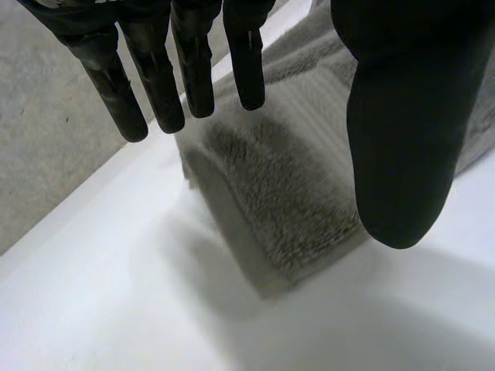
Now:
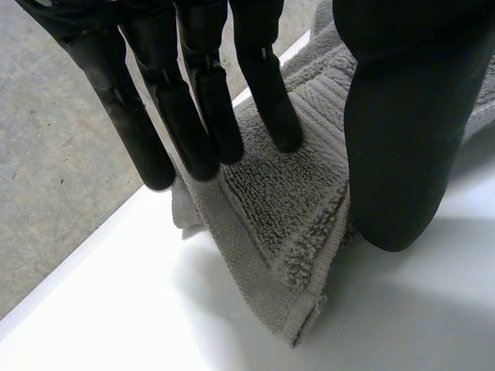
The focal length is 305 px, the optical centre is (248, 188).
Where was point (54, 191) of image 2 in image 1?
[60, 129]
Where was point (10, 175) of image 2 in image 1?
[18, 111]
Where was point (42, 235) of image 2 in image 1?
[51, 169]
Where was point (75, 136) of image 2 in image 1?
[78, 75]
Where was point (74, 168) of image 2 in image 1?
[78, 108]
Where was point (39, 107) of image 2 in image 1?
[43, 45]
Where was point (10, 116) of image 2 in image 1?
[14, 51]
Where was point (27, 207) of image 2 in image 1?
[36, 142]
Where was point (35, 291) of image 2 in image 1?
[48, 218]
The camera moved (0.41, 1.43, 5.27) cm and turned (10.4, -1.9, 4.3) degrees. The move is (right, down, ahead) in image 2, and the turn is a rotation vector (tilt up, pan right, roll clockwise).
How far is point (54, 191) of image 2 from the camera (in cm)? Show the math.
Match in image 1: (60, 129)
Lens distortion: small
Corrected for the turn = (60, 129) rotated by (-10.4, 1.9, -4.3) degrees = (74, 199)
Shift in x = 74 - 54 = 20 px
Pixels from centre = 74 - 248 = -174 px
Depth = (focal length · move right - pixels from centre · move ahead) / shift = (305 · 0.41 - (-174) · 5.27) / 20 = (125.05 - (-916.98)) / 20 = 1042.03 / 20 = 52.1 cm
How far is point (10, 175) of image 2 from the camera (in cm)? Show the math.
Match in image 1: (18, 111)
Lens distortion: small
Corrected for the turn = (18, 111) rotated by (-10.4, 1.9, -4.3) degrees = (36, 185)
Shift in x = 36 - 10 = 26 px
Pixels from centre = 36 - 248 = -212 px
Depth = (focal length · move right - pixels from centre · move ahead) / shift = (305 · 0.41 - (-212) · 5.27) / 26 = (125.05 - (-1117.24)) / 26 = 1242.29 / 26 = 47.8 cm
